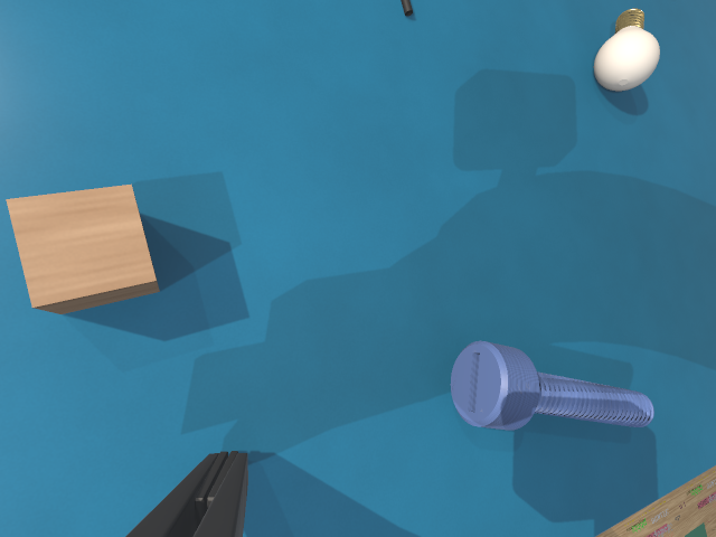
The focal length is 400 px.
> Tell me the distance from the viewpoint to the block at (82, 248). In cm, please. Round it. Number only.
9
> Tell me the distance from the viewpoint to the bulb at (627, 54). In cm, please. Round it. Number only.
21
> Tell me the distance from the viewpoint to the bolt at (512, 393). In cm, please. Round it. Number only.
13
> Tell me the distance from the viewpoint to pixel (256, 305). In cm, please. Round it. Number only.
13
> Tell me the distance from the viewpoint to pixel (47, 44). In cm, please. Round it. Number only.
12
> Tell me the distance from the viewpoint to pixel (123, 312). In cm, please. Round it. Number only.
12
